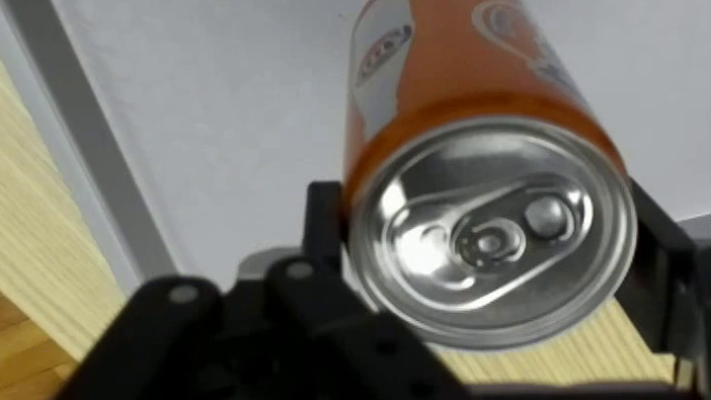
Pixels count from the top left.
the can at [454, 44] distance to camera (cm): 16
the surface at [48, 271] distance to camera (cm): 33
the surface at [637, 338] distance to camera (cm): 37
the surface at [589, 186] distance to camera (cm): 14
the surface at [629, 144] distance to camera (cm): 31
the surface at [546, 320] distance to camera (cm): 15
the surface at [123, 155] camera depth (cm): 30
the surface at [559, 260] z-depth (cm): 15
